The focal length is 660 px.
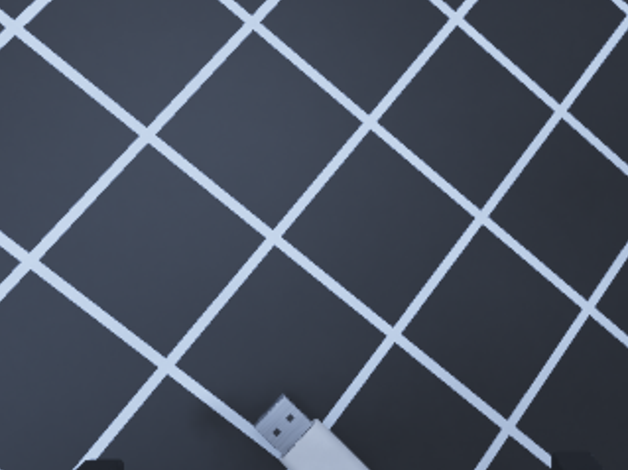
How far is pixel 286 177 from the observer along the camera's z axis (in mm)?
203

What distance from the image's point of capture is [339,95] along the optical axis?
20.7cm

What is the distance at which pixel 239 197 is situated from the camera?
20.1cm

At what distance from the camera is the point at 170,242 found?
19.8cm

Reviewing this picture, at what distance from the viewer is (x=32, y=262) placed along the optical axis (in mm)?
193

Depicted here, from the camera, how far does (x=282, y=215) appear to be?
0.664 ft

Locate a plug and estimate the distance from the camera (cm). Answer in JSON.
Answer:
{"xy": [321, 463], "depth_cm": 19.1}
